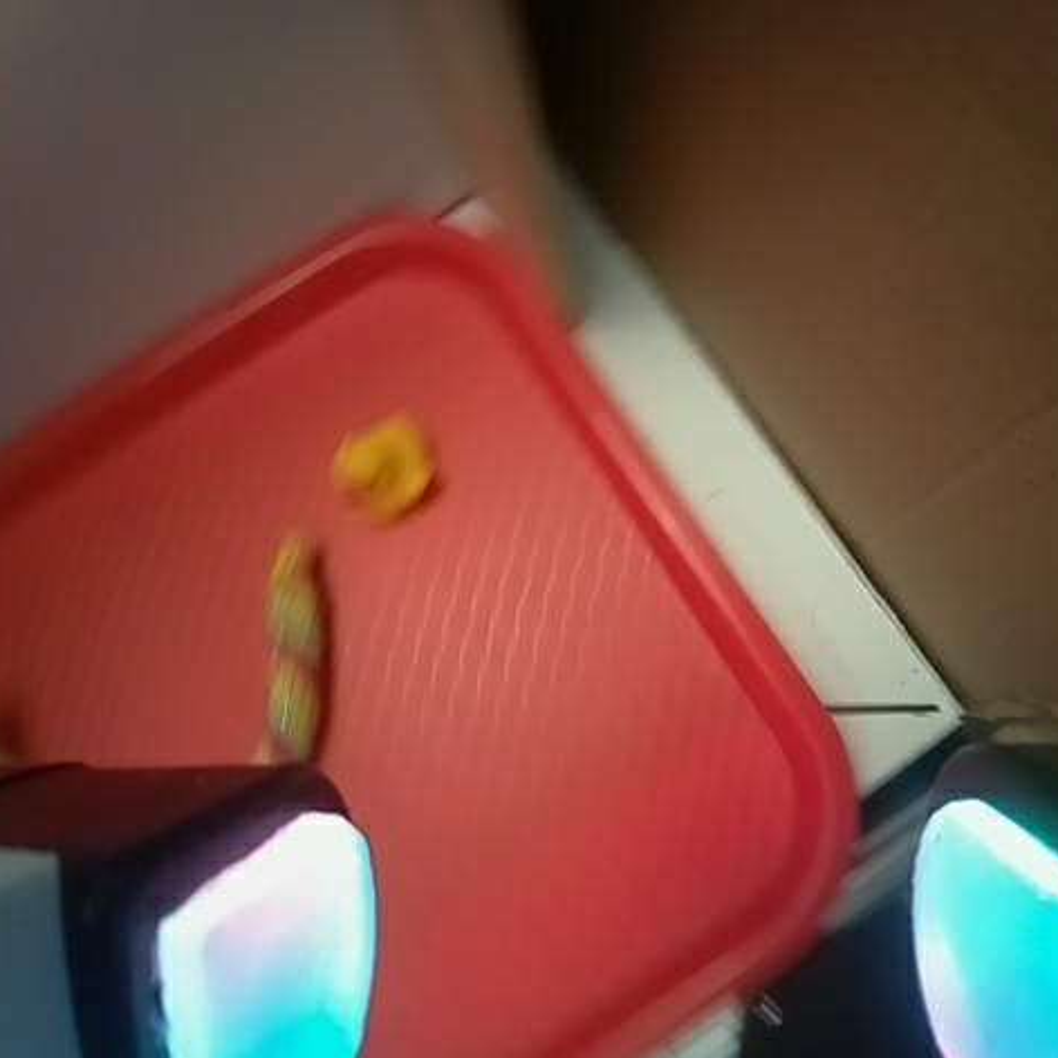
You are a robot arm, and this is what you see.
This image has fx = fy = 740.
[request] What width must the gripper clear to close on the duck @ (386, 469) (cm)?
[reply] 3.6
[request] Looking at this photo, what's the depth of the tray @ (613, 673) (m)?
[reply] 0.256
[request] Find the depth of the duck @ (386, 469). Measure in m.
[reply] 0.269
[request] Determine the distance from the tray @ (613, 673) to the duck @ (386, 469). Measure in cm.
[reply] 11.1
